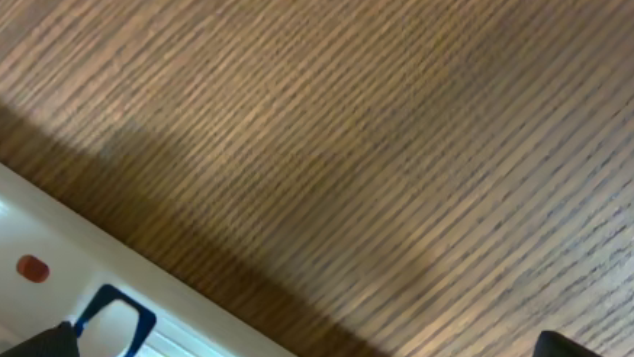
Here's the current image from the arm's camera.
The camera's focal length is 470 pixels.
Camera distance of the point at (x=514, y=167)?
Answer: approximately 11.6 cm
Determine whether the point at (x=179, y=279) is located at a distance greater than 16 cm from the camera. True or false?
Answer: false
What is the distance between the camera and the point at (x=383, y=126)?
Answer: approximately 11.7 cm
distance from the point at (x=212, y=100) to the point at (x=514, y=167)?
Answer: approximately 7.7 cm
